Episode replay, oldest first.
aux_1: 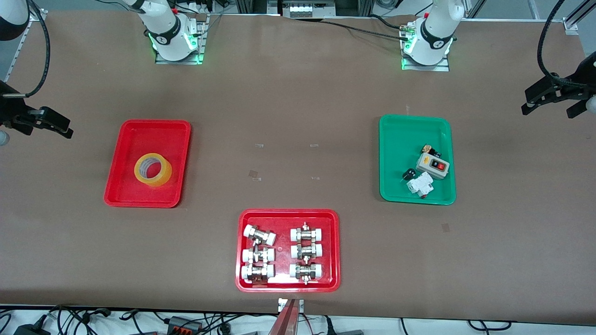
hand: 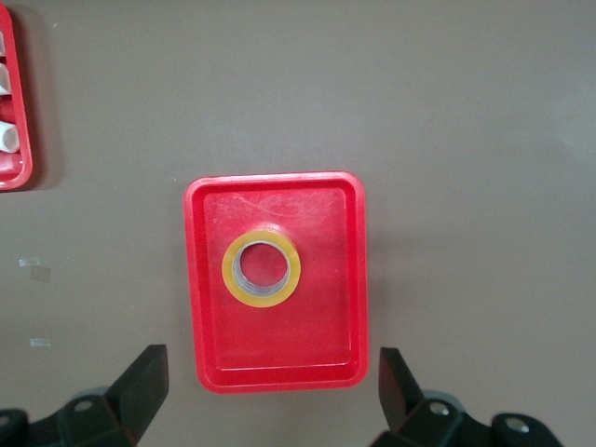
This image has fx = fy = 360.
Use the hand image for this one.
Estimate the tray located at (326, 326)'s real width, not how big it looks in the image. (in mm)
267 mm
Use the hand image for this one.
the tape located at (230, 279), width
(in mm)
112 mm
